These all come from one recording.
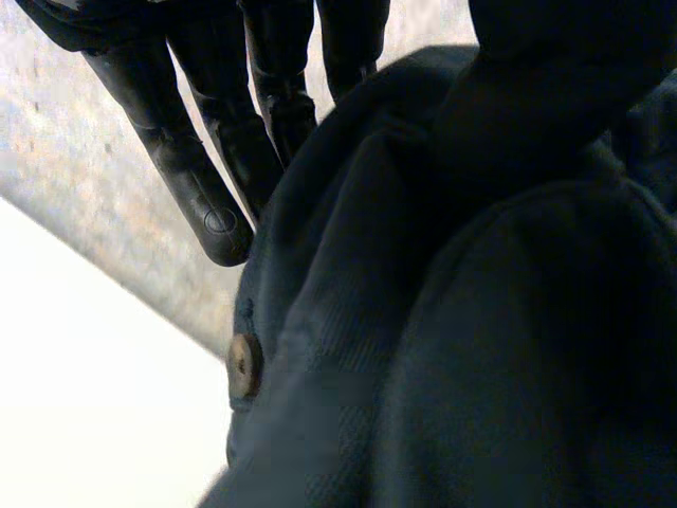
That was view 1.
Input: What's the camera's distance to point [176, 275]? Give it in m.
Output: The estimated depth of point [176, 275] from the camera is 0.498 meters.
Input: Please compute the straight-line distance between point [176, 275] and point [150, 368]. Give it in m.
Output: The Euclidean distance from point [176, 275] to point [150, 368] measures 0.117 meters.
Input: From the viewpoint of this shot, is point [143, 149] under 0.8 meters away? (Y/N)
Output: Y
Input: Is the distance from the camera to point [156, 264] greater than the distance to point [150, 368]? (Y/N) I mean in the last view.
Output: Y
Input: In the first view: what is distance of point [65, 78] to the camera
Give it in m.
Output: Point [65, 78] is at a depth of 0.474 meters.
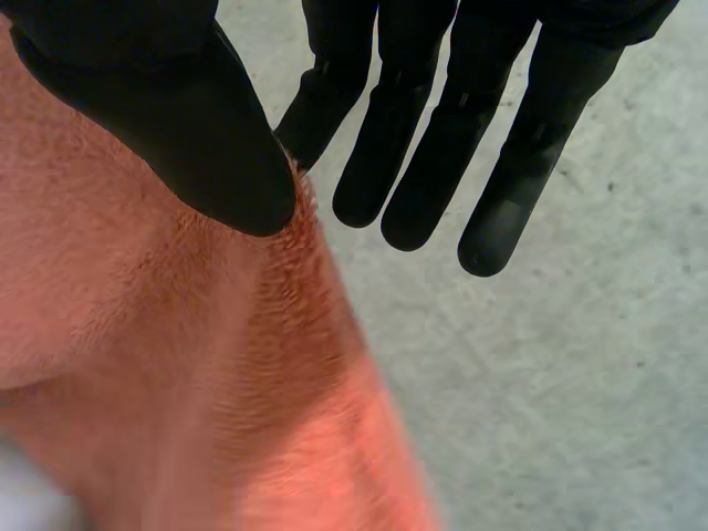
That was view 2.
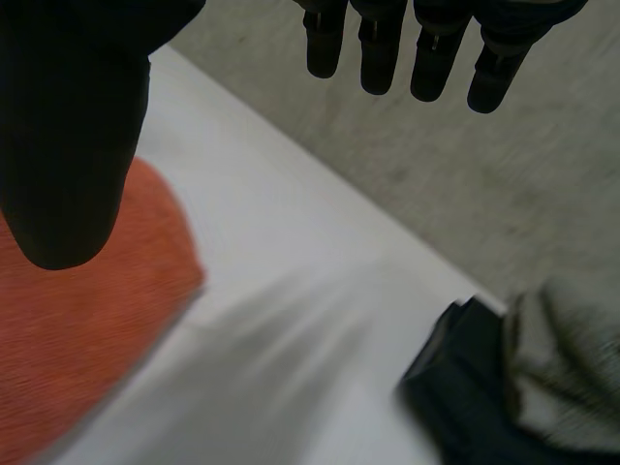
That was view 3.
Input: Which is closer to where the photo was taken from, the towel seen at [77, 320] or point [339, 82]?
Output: The towel seen at [77, 320] and point [339, 82] differ in depth, and the closer of them is the towel seen at [77, 320].
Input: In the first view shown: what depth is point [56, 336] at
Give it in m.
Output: Seen from the camera, point [56, 336] lies at a depth of 0.406 meters.
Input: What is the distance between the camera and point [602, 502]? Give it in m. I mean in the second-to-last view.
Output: Point [602, 502] appears at a camera distance of 0.601 meters.
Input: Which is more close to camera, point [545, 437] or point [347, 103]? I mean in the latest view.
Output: Between point [545, 437] and point [347, 103], the one that comes first in depth is point [545, 437].
